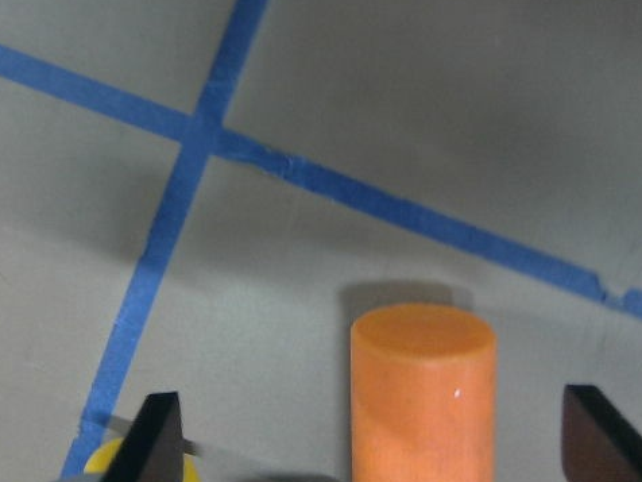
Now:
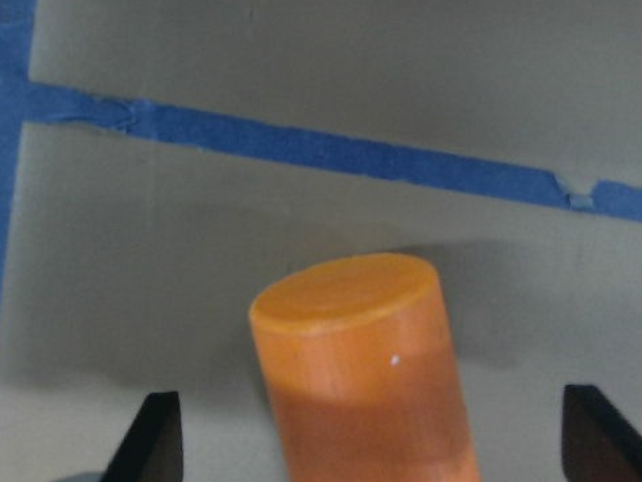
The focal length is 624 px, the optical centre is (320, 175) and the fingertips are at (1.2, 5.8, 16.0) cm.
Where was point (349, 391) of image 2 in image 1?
[418, 408]
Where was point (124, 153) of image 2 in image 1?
[278, 192]
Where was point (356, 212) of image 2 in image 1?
[439, 271]
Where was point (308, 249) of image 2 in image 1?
[396, 289]
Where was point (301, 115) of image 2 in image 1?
[414, 193]
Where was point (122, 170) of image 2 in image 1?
[273, 204]
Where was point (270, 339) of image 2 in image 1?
[364, 352]
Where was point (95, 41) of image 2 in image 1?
[275, 108]
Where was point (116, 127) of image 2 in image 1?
[276, 172]
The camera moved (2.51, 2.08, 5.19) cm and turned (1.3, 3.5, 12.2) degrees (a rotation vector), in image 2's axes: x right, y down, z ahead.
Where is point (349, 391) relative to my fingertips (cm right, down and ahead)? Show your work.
Same point in image 1: (418, 408)
Lens distortion: small
Without the rotation = (418, 408) rotated by (-1.3, -3.5, -12.2) degrees = (428, 400)
Disparity in x = 428 - 349 = 79 px
Pixels from centre = 428 - 320 = 108 px
Depth = (focal length * move right - pixels from centre * move ahead) / disparity = (624 * 2.51 - 108 * 5.19) / 79 = (1566.24 - 560.52) / 79 = 1005.72 / 79 = 12.7 cm
Right of the camera = (x - centre x) * depth / focal length = (349 - 320) * 12.7 / 624 = 0.6 cm
Down from the camera = (y - centre y) * depth / focal length = (391 - 175) * 12.7 / 624 = 4.4 cm
From the fingertips = (right, down, depth) - fingertips = (0.6, 4.4, 12.7) - (1.2, 5.8, 16.0) = (-0.6, -1.4, -3.3) cm
Between the fingers? maybe
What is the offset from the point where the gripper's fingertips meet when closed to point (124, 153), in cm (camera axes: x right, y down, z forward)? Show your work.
Same point in image 1: (278, 192)
Lens distortion: small
Without the rotation = (278, 192) rotated by (-1.3, -3.5, -12.2) degrees = (246, 219)
Disparity in x = 246 - 124 = 122 px
Pixels from centre = 246 - 320 = -74 px
Depth = (focal length * move right - pixels from centre * move ahead) / disparity = (624 * 2.51 - (-74) * 5.19) / 122 = (1566.24 - (-384.06)) / 122 = 1950.3 / 122 = 16.0 cm
Right of the camera = (x - centre x) * depth / focal length = (124 - 320) * 16.0 / 624 = -5.0 cm
Down from the camera = (y - centre y) * depth / focal length = (153 - 175) * 16.0 / 624 = -0.6 cm
From the fingertips = (right, down, depth) - fingertips = (-5.0, -0.6, 16.0) - (1.2, 5.8, 16.0) = (-6.2, -6.4, 0.0) cm
Between the fingers? no
